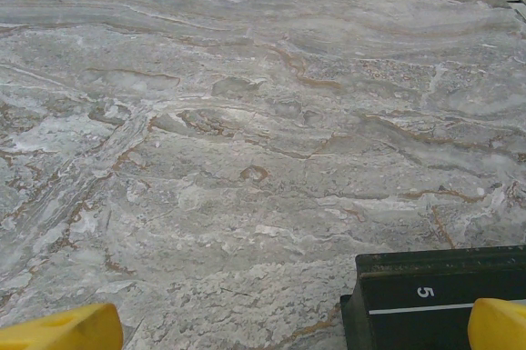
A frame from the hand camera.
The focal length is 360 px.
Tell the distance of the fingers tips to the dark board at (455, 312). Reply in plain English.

The gap between the jaw tips and the dark board at (455, 312) is about 5.4 cm.

